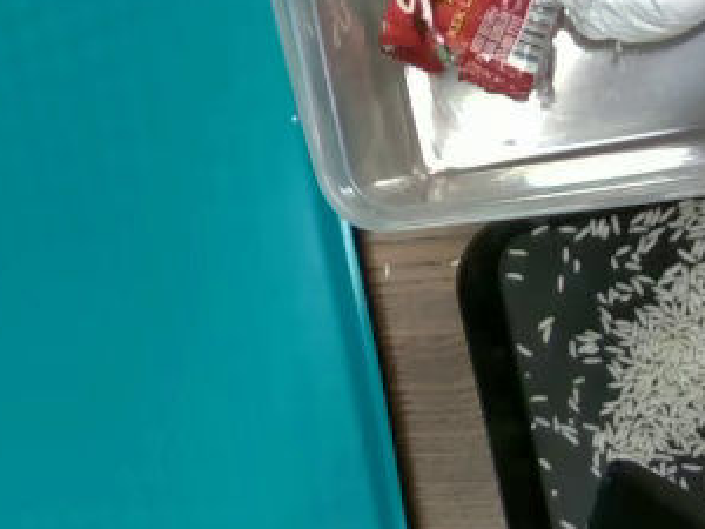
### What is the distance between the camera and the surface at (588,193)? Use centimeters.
~24.7cm

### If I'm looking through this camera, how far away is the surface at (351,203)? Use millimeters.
~215mm

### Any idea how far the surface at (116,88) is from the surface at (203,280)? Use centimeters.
~9.9cm

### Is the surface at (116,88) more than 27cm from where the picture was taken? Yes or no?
yes

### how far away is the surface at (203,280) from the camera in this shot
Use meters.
~0.342m

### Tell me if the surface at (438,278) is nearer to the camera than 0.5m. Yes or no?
yes

